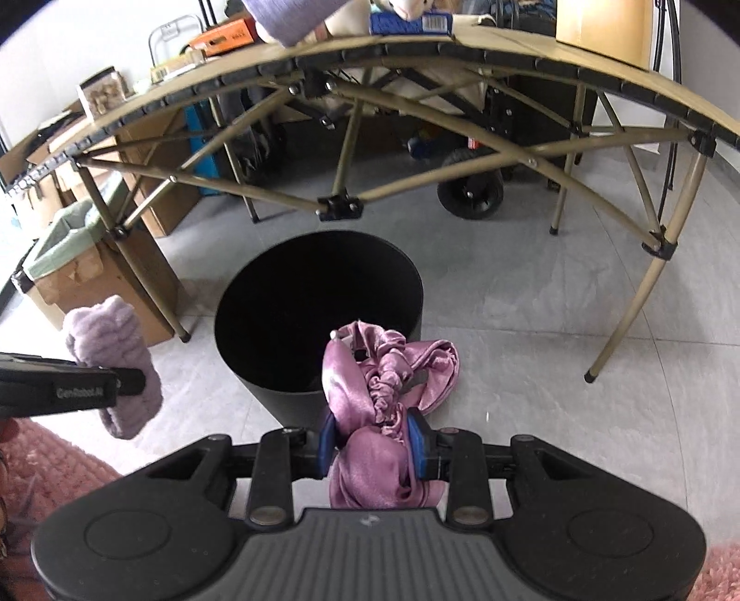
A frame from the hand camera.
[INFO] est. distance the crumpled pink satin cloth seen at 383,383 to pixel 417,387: 0.9 inches
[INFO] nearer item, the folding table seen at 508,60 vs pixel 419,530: Pixel 419,530
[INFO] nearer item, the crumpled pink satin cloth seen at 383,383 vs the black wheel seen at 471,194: The crumpled pink satin cloth
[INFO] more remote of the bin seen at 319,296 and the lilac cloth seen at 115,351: The bin
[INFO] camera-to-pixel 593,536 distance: 1.7 inches
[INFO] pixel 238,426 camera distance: 22.0 inches
